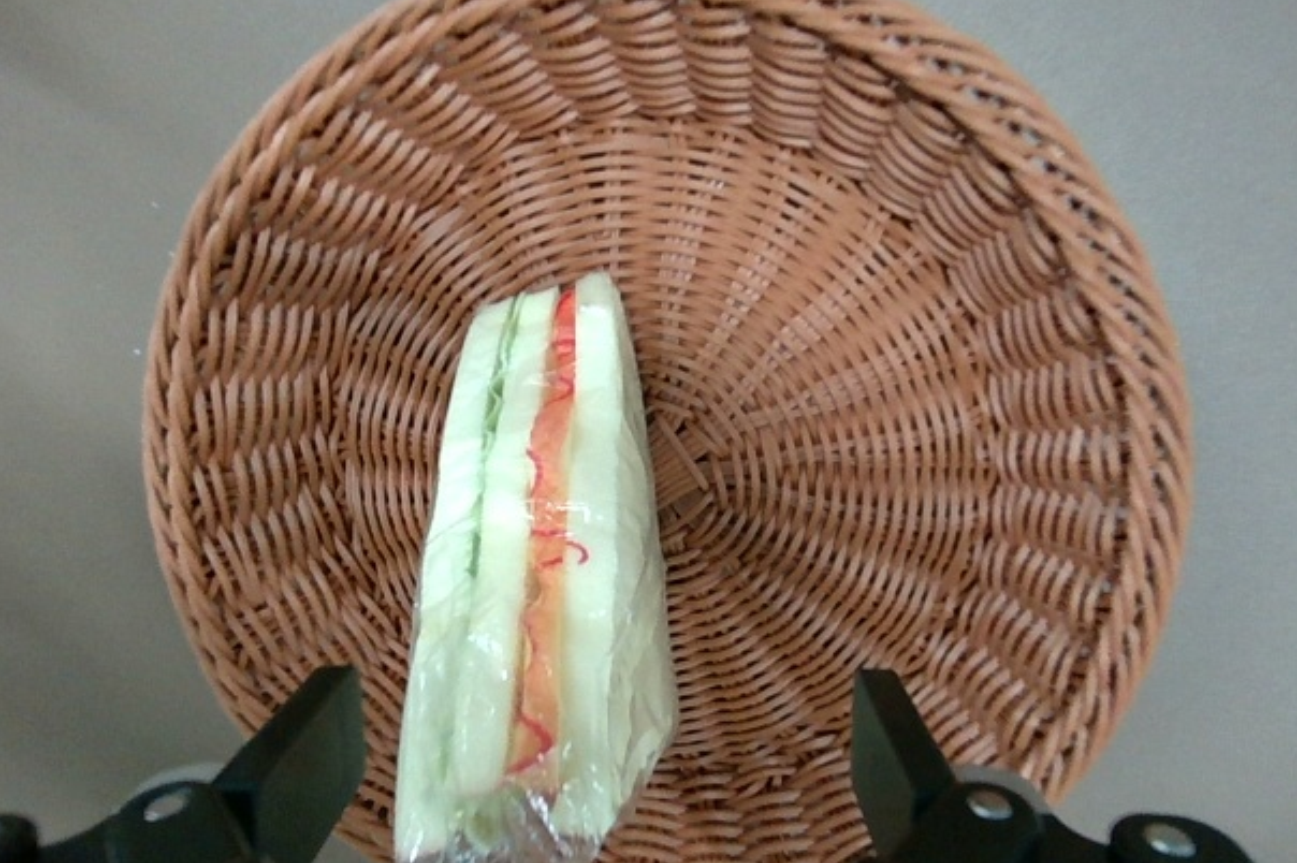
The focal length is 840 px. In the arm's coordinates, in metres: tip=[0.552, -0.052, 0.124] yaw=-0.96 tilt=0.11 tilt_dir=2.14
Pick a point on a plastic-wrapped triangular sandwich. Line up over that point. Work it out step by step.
Plastic-wrapped triangular sandwich: pixel (537, 597)
Where the gripper would land: (643, 602)
Gap right in the image ≈ -0.021 m
Gap up in the image ≈ 0.006 m
Image right, in the arm's axes = (cos(yaw), sin(yaw)) = (cos(-0.96), sin(-0.96)) = (0.574, -0.819)
Image up, in the arm's axes = (-sin(yaw), cos(yaw)) = (0.819, 0.574)
Move = gap right * image right + gap up * image up = -0.021 * (0.574, -0.819) + 0.006 * (0.819, 0.574) = (-0.007, 0.021) m
New position = tip + move = (0.552, -0.052) + (-0.007, 0.021) = (0.545, -0.031) m
Distance to move = sqrt((-0.007)^2 + 0.021^2) = 0.022 m
Lined up before the move (within 0.02 m)? 0.022 >= 0.02, so no
